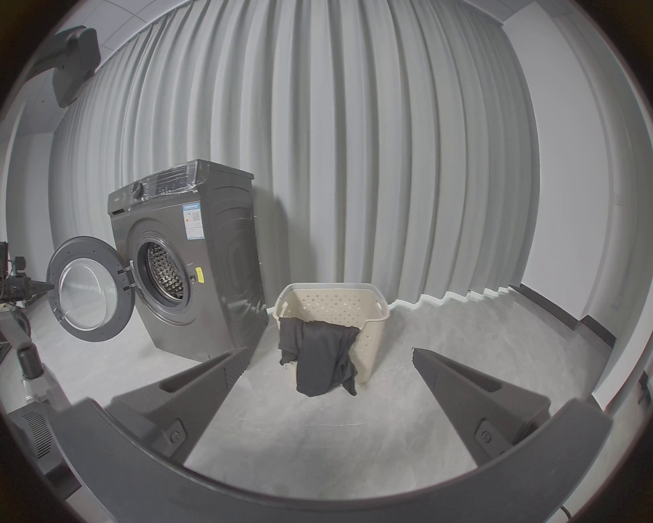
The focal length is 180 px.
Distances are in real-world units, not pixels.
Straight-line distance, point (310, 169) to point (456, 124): 98.2 cm.
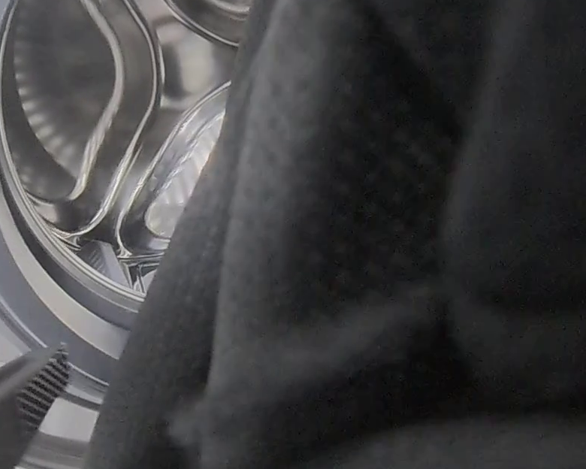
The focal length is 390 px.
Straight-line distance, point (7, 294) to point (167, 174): 33.1 cm.
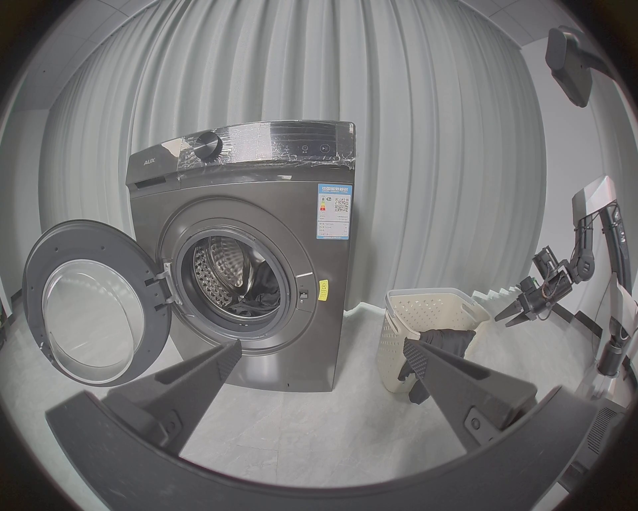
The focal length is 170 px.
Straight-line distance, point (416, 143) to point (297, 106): 67.0 cm.
